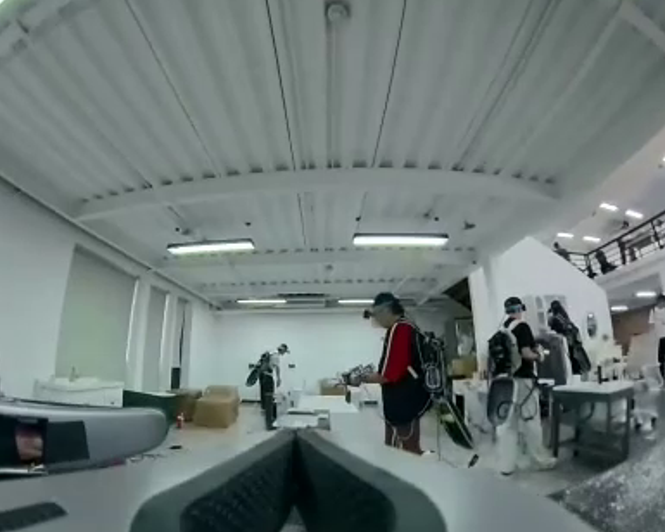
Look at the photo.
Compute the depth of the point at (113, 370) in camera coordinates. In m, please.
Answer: About 3.044 m.
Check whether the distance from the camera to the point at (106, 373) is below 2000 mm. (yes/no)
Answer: No.
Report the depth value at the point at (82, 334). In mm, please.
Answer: 2568 mm from the camera.
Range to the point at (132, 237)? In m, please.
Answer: That's 3.234 m.
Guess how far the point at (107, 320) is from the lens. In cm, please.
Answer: 308.7 cm, roughly.
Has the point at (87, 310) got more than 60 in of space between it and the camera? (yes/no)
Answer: Yes.
